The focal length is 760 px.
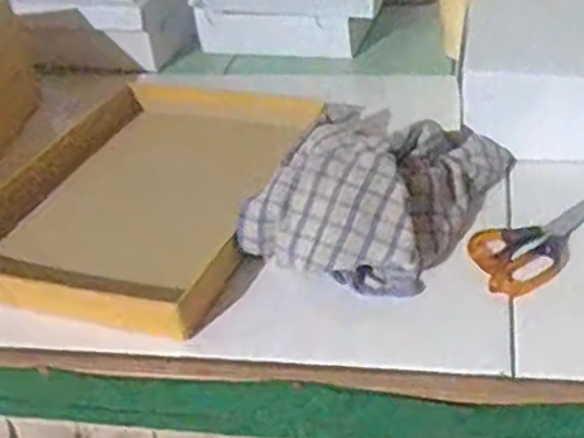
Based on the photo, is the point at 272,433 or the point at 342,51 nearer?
the point at 272,433

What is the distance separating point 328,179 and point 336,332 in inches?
4.08

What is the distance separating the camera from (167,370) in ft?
1.659

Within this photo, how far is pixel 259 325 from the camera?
0.514m

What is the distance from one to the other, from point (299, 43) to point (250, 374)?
439mm

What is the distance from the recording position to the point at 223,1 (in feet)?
2.699

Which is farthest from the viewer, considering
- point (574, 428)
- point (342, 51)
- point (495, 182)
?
point (342, 51)

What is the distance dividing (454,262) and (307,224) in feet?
0.350

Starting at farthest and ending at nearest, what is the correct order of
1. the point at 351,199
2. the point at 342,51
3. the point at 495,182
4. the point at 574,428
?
the point at 342,51, the point at 495,182, the point at 351,199, the point at 574,428

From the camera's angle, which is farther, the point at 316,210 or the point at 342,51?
the point at 342,51

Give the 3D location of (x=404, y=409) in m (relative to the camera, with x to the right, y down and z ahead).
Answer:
(0.072, 0.121, 0.481)

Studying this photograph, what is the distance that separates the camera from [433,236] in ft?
1.724

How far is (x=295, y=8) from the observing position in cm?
81.1

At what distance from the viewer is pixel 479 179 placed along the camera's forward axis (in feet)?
1.926

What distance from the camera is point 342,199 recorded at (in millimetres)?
511

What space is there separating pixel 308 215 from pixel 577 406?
211mm

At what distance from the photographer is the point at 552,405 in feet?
1.478

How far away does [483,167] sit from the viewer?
59.2 centimetres

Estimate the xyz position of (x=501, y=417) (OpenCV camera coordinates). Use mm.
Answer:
(130, 123, 462)

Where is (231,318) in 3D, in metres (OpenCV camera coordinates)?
(-0.040, 0.067, 0.520)

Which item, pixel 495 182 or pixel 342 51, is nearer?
pixel 495 182

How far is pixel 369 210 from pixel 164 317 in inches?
5.94

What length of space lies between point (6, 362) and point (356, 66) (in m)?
0.460
